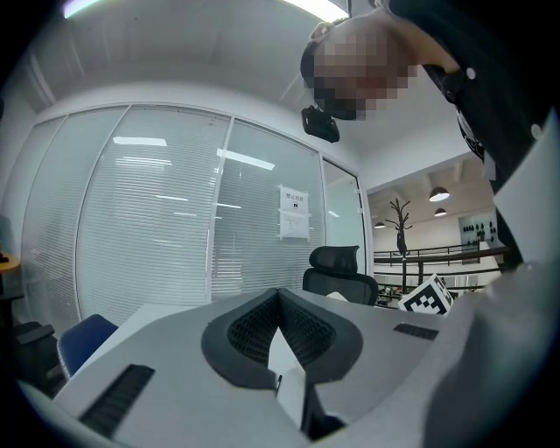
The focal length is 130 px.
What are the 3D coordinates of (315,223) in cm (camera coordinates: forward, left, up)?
(127.5, -37.5, 0.9)

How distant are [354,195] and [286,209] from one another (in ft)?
4.339

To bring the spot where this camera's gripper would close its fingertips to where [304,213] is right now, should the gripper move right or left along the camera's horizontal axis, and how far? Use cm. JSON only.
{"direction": "right", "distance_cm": 24.0}

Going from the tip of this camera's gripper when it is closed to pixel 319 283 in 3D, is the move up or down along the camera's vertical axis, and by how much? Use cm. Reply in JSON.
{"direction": "down", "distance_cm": 32.7}

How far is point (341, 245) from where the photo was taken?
1.482m

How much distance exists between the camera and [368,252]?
5.627 feet

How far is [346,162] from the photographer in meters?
1.759

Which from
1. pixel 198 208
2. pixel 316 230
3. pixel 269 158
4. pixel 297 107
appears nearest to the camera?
pixel 198 208

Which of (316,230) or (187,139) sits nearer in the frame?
(187,139)

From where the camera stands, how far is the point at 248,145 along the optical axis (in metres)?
1.067

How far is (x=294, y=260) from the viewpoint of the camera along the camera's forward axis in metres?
1.106

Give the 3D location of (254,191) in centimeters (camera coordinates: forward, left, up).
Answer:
(102.9, 18.4, 26.6)

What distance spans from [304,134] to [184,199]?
58.02 inches

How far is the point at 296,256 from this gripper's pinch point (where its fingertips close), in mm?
1046

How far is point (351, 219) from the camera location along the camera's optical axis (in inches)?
65.67

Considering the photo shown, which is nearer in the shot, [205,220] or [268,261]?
[205,220]

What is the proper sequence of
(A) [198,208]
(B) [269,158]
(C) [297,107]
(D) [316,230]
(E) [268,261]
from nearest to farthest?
(A) [198,208] → (E) [268,261] → (B) [269,158] → (D) [316,230] → (C) [297,107]

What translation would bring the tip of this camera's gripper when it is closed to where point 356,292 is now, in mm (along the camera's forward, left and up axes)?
(440, -379, -281)

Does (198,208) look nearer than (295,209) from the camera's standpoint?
Yes

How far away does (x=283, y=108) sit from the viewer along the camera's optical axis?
4.416 feet

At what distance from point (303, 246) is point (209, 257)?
0.769m

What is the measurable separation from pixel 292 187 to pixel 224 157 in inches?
25.59

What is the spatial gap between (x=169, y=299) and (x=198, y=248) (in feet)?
1.292

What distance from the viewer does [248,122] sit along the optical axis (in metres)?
1.084

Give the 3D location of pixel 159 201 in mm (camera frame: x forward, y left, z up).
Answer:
(702, 778, 151)

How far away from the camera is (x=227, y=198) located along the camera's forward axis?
3.033ft

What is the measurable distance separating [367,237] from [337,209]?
2.467ft
